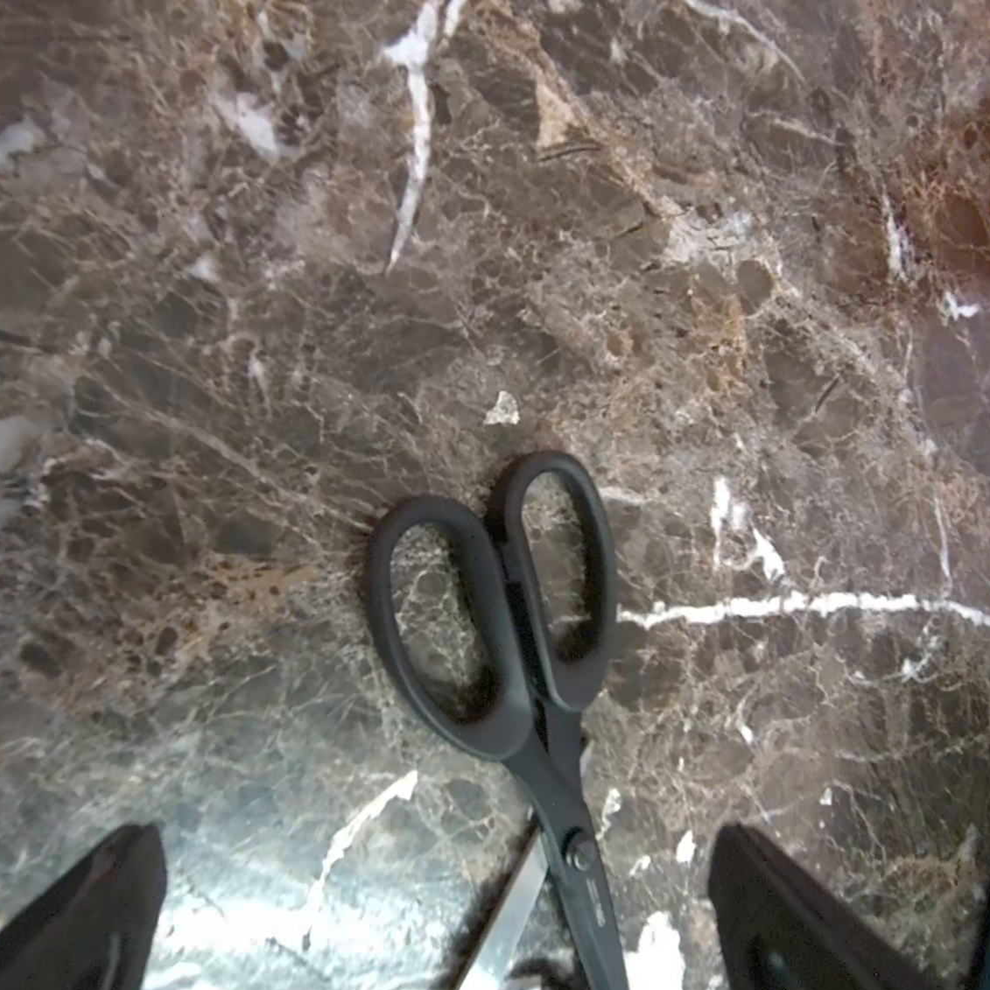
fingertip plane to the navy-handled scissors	1.9 inches.
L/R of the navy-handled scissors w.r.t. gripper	Right.
